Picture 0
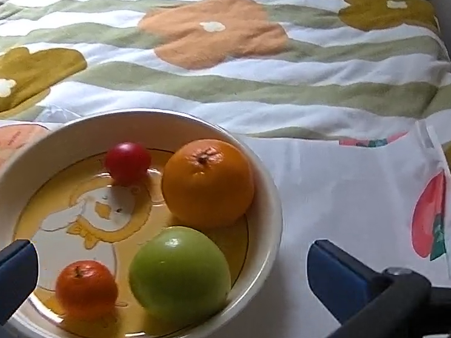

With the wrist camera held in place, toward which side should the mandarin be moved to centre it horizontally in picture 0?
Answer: right
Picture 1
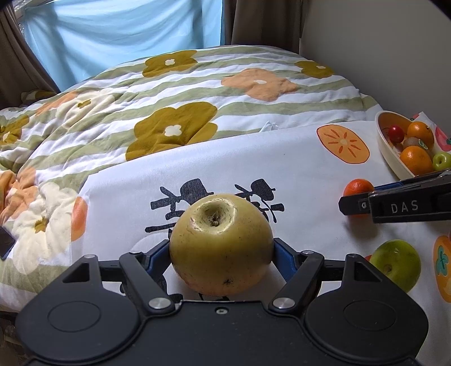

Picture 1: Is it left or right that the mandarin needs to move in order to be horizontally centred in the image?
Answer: left
